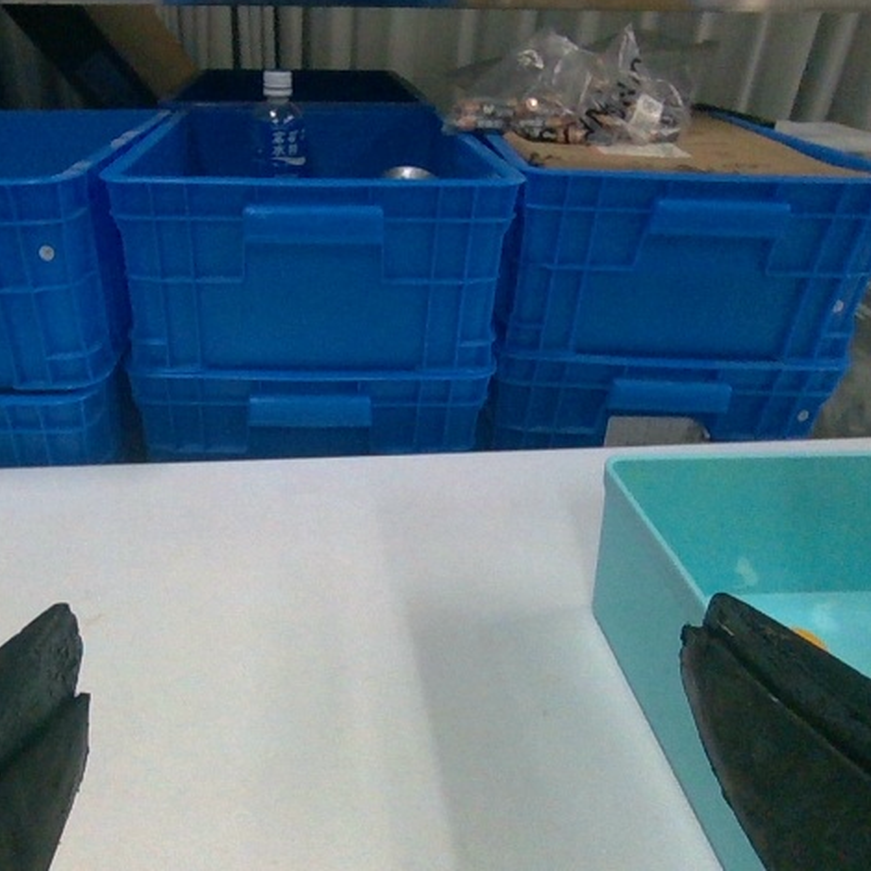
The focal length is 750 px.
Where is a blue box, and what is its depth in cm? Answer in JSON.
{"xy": [336, 269], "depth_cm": 57.8}
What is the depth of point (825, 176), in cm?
58.6
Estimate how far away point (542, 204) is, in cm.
60.0
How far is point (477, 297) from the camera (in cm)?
60.2
